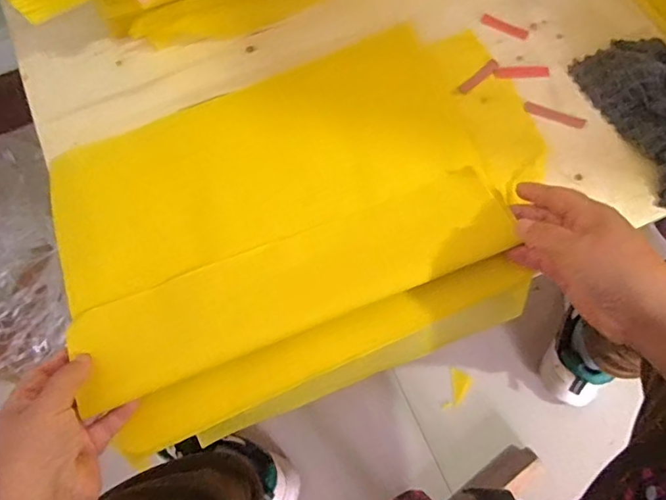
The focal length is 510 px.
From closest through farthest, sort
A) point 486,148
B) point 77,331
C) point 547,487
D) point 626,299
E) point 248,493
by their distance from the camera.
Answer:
point 626,299 < point 77,331 < point 486,148 < point 248,493 < point 547,487

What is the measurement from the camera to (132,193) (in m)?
0.45

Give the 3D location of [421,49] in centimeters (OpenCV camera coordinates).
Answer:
(8.4, -19.0, 48.3)

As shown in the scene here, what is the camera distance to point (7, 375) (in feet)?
2.73

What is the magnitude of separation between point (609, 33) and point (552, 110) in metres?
0.11

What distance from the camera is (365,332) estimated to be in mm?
413

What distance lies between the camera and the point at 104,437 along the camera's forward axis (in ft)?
1.28

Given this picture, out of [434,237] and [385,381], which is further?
[385,381]

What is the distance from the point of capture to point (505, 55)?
48.2cm

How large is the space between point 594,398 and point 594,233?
0.51m

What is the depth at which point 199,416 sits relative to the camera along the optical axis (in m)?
0.40

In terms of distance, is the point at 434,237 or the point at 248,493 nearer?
the point at 434,237

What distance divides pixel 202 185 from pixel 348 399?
1.525 feet

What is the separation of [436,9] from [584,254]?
0.30 m

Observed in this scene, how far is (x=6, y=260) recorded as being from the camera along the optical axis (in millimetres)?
878

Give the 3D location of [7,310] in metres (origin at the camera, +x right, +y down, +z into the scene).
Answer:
(-0.549, 0.102, 0.858)

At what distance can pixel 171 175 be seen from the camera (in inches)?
17.92

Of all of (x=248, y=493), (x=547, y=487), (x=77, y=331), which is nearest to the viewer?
(x=77, y=331)

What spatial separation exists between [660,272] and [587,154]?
170 mm

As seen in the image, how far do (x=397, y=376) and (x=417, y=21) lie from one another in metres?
0.52

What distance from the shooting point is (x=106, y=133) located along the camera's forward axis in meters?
0.49

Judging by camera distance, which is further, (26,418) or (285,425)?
(285,425)

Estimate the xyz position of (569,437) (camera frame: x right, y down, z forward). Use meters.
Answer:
(0.342, 0.271, 0.735)
